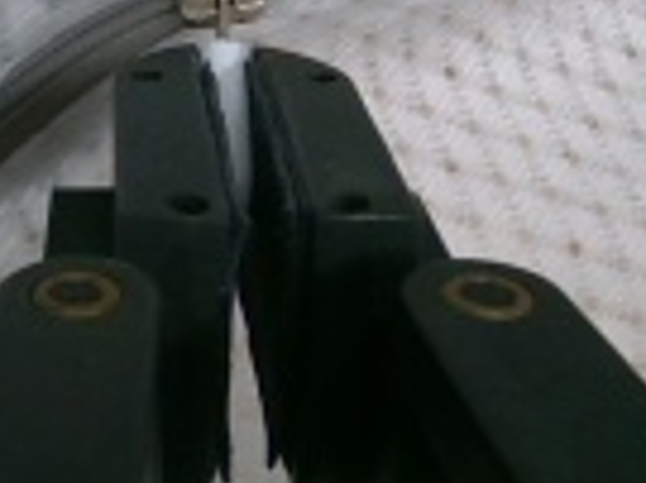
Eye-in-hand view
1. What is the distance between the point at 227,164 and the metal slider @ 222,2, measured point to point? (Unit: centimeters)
3.3 cm or so.
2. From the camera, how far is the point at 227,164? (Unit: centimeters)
9.2 cm from the camera.
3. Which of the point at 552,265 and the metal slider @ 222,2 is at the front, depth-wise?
It's the metal slider @ 222,2.
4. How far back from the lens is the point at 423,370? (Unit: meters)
0.073 m or so.
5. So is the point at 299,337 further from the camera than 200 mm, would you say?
Nope.
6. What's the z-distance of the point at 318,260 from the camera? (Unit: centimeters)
About 8.0 cm.
